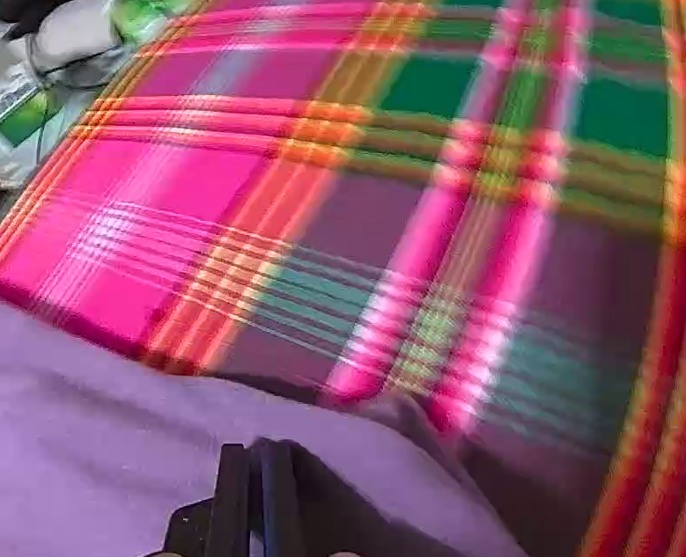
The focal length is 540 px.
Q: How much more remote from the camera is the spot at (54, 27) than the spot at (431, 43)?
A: It's 430 millimeters farther away.
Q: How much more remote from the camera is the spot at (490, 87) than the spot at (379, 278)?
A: It's 33 millimeters farther away.
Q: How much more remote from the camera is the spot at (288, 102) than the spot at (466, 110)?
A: It's 34 millimeters farther away.
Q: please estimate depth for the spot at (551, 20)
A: About 202 millimeters.
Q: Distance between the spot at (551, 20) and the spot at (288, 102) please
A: Best guess: 120 millimeters.
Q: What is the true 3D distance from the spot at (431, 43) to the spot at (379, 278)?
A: The distance is about 120 millimeters.
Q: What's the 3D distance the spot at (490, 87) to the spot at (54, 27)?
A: roughly 713 millimeters
